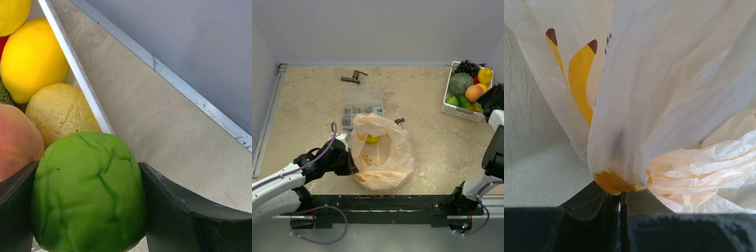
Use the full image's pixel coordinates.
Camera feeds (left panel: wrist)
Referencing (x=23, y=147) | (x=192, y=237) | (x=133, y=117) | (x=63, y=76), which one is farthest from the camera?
(x=133, y=117)

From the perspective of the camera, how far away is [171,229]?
0.289 ft

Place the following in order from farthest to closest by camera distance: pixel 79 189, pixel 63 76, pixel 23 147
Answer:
pixel 63 76, pixel 23 147, pixel 79 189

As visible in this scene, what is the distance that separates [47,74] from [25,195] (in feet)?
0.449

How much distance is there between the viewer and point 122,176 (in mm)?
108

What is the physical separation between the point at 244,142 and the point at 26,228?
212 mm

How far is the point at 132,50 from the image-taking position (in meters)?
0.272

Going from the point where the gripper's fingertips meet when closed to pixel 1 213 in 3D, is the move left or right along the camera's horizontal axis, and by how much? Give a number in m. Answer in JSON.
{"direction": "left", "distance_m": 0.019}

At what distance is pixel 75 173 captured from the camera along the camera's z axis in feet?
0.330

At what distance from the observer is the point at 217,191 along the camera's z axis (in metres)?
0.228

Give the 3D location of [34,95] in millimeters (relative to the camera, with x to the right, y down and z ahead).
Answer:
(-85, -29, 202)

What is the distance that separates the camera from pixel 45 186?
10.1 cm

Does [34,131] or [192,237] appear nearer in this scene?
[192,237]

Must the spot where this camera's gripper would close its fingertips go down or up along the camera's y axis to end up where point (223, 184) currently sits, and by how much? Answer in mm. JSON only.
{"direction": "down", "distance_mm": 27}

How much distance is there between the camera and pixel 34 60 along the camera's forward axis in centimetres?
19.8

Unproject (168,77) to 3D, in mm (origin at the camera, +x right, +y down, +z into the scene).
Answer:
(46, -54, 263)

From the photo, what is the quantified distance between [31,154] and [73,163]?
0.160 feet

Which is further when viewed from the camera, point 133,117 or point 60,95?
point 133,117

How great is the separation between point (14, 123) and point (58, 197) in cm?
6.4

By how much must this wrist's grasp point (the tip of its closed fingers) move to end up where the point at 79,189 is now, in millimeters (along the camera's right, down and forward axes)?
(3, -1, -49)

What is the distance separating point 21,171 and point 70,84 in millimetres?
130

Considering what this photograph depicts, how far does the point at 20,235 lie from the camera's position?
0.298 ft

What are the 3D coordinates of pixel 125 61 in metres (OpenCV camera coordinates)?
(-0.001, -0.072, 0.258)

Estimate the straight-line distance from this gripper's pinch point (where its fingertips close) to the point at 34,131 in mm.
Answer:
46

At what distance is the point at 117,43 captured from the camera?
0.262m

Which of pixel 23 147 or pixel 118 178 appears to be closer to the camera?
pixel 118 178

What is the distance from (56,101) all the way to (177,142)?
0.415 feet
